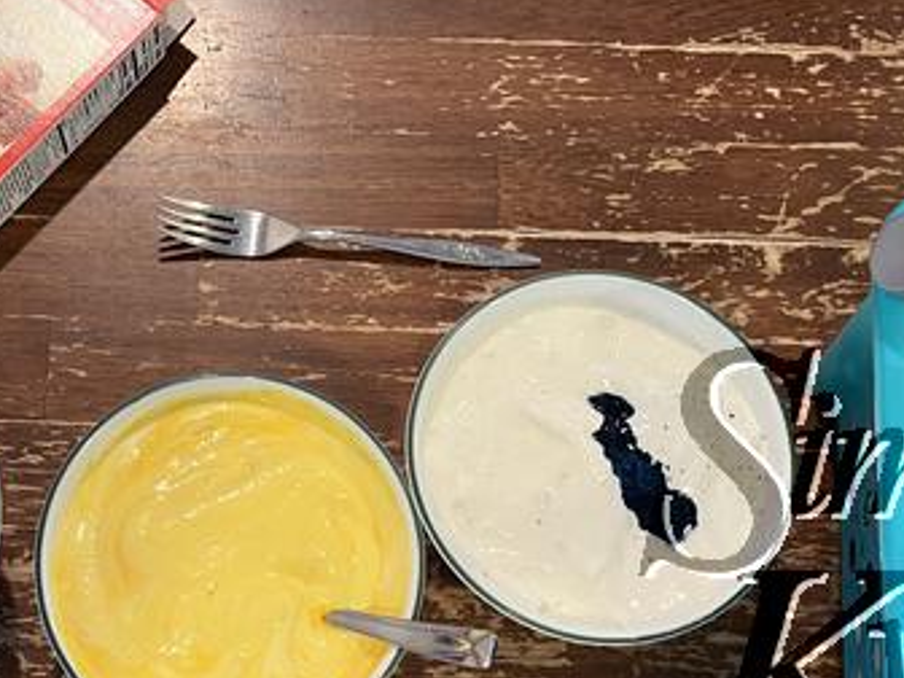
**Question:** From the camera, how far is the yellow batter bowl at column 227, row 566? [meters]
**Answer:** 0.740 meters

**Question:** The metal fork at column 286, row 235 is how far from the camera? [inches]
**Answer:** 32.6 inches

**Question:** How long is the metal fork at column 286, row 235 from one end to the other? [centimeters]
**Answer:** 18.1 centimeters

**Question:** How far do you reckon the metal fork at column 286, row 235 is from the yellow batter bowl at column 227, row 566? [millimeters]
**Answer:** 174 millimeters

